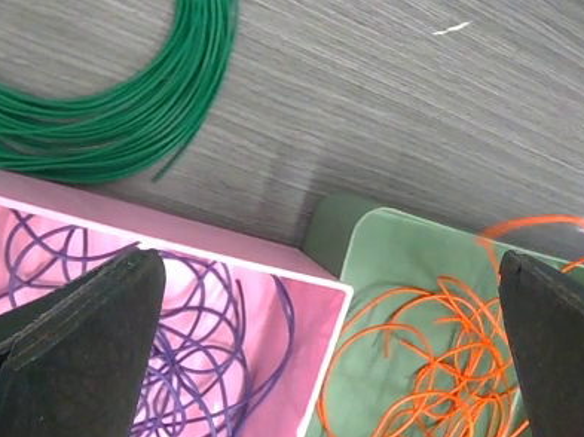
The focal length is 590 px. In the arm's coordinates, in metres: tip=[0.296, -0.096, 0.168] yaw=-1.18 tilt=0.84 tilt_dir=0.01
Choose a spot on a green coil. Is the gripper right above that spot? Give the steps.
Green coil: at (109, 134)
Spot straight below the gripper: (213, 199)
Error right in the picture ≈ -0.047 m
Error up in the picture ≈ 0.032 m
Picture right, in the arm's axes = (cos(yaw), sin(yaw)) = (cos(-1.18), sin(-1.18)) = (0.381, -0.925)
Picture up, in the arm's axes = (-sin(yaw), cos(yaw)) = (0.925, 0.381)
Move = error right × picture right + error up × picture up = -0.047 × (0.381, -0.925) + 0.032 × (0.925, 0.381) = (0.012, 0.056) m
New position = tip + move = (0.296, -0.096) + (0.012, 0.056) = (0.308, -0.040) m
Distance to move = √(0.012² + 0.056²) = 0.057 m
Lined up (within 0.02 m)? 0.057 ≥ 0.02, so no
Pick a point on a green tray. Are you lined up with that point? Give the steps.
Green tray: at (379, 248)
Spot straight below the gripper: (213, 199)
Error right in the picture ≈ 0.091 m
Error up in the picture ≈ -0.032 m
Picture right, in the arm's axes = (cos(yaw), sin(yaw)) = (cos(-1.18), sin(-1.18)) = (0.381, -0.925)
Picture up, in the arm's axes = (-sin(yaw), cos(yaw)) = (0.925, 0.381)
Move = error right × picture right + error up × picture up = 0.091 × (0.381, -0.925) + (-0.032) × (0.925, 0.381) = (0.005, -0.096) m
New position = tip + move = (0.296, -0.096) + (0.005, -0.096) = (0.301, -0.192) m
Distance to move = √(0.005² + (-0.096)²) = 0.096 m
Lined up (within 0.02 m)? 0.096 ≥ 0.02, so no
